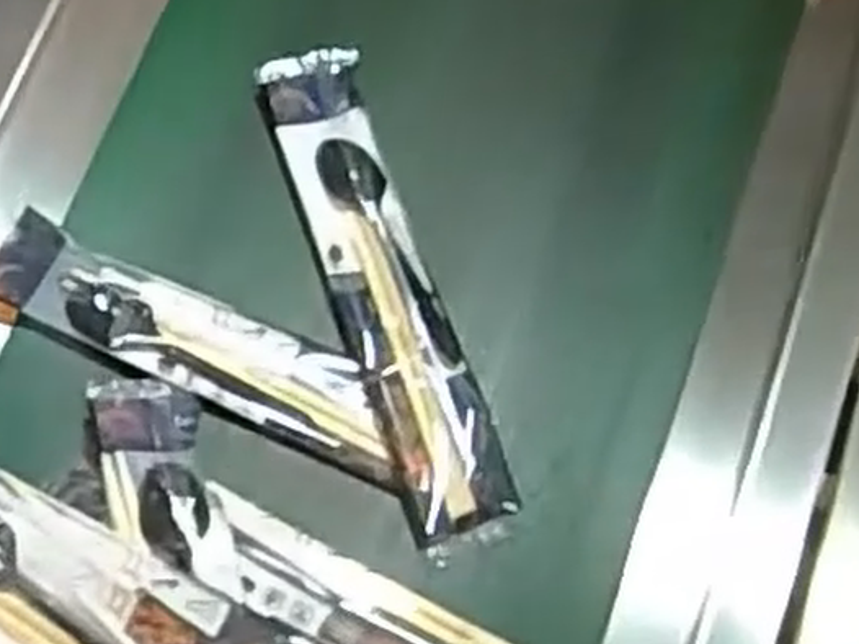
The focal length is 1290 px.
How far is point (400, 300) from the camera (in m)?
0.58
